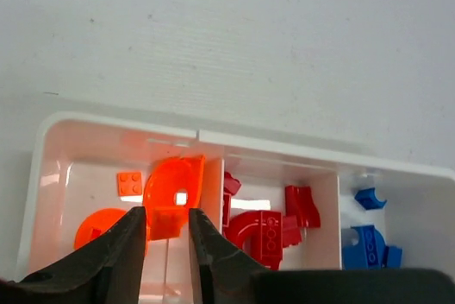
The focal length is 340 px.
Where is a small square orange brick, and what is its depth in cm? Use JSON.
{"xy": [129, 181], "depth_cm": 23.1}
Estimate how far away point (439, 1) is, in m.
0.36
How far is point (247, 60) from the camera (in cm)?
27.9
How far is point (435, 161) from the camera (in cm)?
31.8
